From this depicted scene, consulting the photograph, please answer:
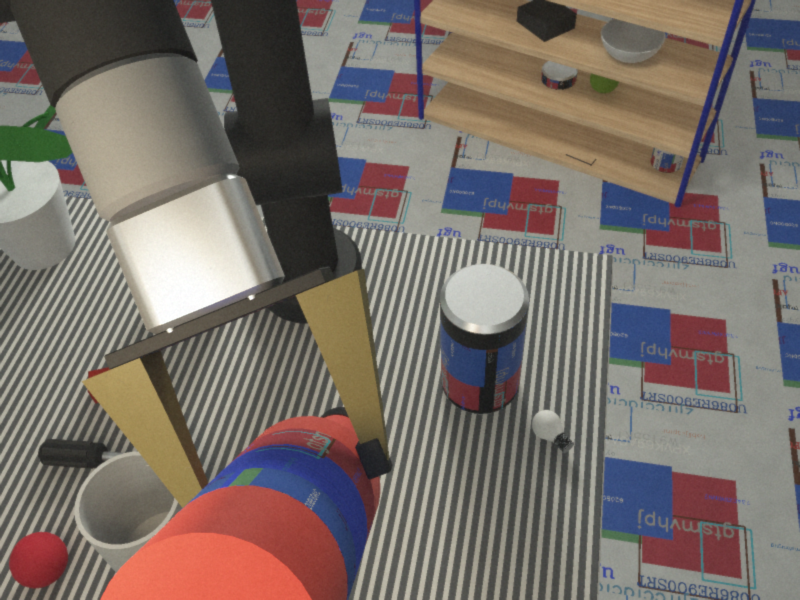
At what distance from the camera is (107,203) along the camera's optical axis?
297mm

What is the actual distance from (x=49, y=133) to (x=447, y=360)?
1.215 ft

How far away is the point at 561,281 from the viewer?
0.770 meters

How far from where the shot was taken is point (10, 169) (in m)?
0.753

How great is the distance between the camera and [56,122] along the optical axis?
88.77 inches

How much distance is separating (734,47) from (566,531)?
1.487m

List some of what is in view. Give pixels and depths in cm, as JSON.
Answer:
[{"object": "ball", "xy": [38, 560], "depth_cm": 58.8}, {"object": "bulb", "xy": [551, 429], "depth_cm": 65.2}]

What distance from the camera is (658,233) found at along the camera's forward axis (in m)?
1.894

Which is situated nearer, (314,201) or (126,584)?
(126,584)

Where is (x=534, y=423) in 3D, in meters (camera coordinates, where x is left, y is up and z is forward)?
(-0.108, -0.099, 0.659)

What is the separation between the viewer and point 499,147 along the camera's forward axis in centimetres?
210.3

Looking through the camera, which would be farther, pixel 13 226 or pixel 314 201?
pixel 13 226

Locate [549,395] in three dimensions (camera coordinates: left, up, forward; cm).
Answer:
(-12.6, -8.1, 69.4)

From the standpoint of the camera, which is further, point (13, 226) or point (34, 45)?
point (13, 226)

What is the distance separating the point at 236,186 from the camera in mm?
308

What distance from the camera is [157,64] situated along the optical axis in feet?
0.966

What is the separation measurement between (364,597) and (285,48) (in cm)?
39.4

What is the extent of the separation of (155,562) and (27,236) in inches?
25.15
